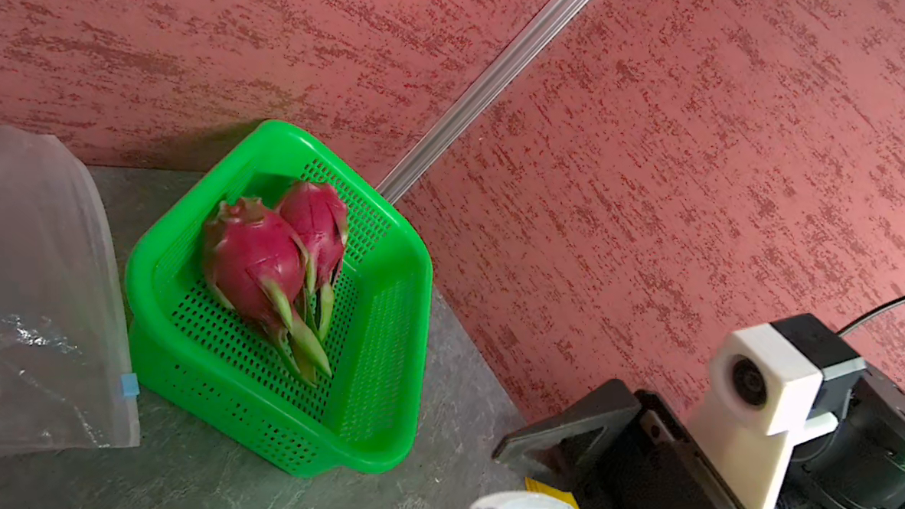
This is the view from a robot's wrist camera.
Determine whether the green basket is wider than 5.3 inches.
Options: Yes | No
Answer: Yes
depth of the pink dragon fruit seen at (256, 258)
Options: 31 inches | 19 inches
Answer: 19 inches
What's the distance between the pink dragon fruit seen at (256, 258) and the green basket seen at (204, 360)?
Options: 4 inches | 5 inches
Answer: 5 inches
